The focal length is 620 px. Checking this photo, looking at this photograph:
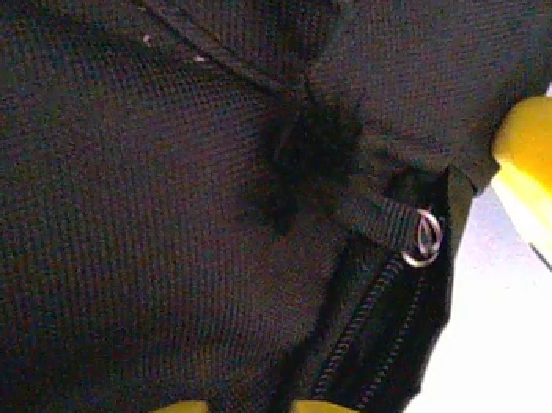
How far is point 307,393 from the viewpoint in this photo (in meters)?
0.115

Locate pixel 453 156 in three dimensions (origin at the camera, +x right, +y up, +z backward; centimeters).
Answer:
(3.7, 1.0, -13.1)

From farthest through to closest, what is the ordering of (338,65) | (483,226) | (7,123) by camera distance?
(483,226) > (338,65) > (7,123)

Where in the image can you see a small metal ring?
(420, 239)

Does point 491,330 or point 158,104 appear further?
point 491,330

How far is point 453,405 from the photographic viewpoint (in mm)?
221

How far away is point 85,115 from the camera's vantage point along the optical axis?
0.288ft

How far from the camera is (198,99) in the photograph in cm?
9.8

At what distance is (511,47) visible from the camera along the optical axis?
139mm

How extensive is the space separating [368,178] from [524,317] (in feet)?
0.491

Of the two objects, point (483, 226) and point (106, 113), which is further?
point (483, 226)

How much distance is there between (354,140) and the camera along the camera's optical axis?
0.385ft

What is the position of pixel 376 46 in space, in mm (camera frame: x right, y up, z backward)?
(19, 30, -118)

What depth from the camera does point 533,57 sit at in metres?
0.145

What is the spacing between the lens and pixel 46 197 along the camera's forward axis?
0.085 metres

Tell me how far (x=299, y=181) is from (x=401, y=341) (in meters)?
0.036

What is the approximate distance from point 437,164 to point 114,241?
0.227 feet

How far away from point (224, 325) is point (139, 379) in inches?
0.65
